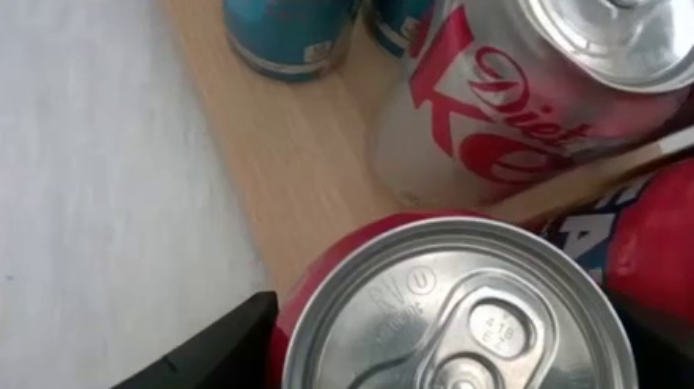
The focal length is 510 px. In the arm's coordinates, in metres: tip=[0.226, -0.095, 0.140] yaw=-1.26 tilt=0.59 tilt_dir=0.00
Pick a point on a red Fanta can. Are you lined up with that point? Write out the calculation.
Red Fanta can: pixel (454, 378)
Going straight down, the gripper lands at: (431, 323)
Offset right in the picture ≈ -0.006 m, after correcting for the viewing angle (in raw pixels, the point is right of the landing spot)
Offset up in the picture ≈ -0.009 m
Picture right, in the arm's axes = (cos(yaw), sin(yaw)) = (cos(-1.26), sin(-1.26)) = (0.306, -0.952)
Picture up, in the arm's axes = (-sin(yaw), cos(yaw)) = (0.952, 0.306)
Move = offset right × picture right + offset up × picture up = -0.006 × (0.306, -0.952) + (-0.009) × (0.952, 0.306) = (-0.010, 0.003) m
Target = tip + move = (0.226, -0.095) + (-0.010, 0.003) = (0.216, -0.092) m
Length of the move = √((-0.010)² + 0.003²) = 0.010 m
Lined up (within 0.02 m)? 0.010 < 0.02, so yes
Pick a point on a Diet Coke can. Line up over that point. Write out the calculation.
Diet Coke can: pixel (561, 50)
Going straight down, the gripper lands at: (431, 323)
Offset right in the picture ≈ 0.020 m
Offset up in the picture ≈ 0.053 m
Picture right, in the arm's axes = (cos(yaw), sin(yaw)) = (cos(-1.26), sin(-1.26)) = (0.306, -0.952)
Picture up, in the arm's axes = (-sin(yaw), cos(yaw)) = (0.952, 0.306)
Move = offset right × picture right + offset up × picture up = 0.020 × (0.306, -0.952) + 0.053 × (0.952, 0.306) = (0.057, -0.003) m
Target = tip + move = (0.226, -0.095) + (0.057, -0.003) = (0.283, -0.098) m
Length of the move = √(0.057² + (-0.003)²) = 0.057 m
Lined up to begin with (within 0.02 m)? 0.057 ≥ 0.02, so no
